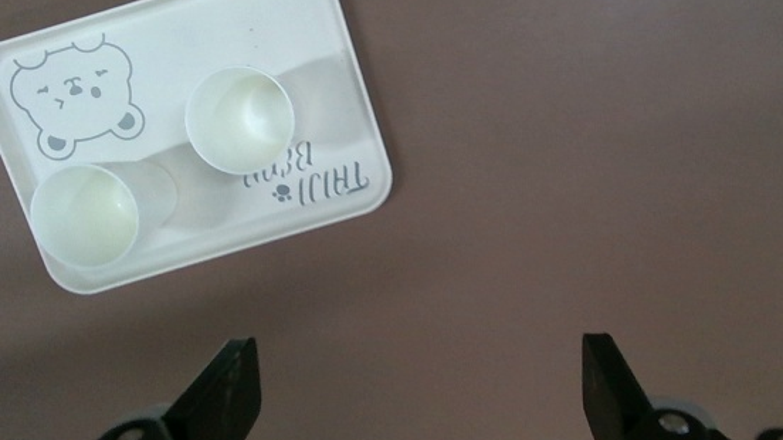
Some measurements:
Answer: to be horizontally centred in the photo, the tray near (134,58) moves right.
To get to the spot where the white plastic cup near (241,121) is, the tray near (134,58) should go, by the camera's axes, 10 centimeters to the right, 5 centimeters down and 2 centimeters back.
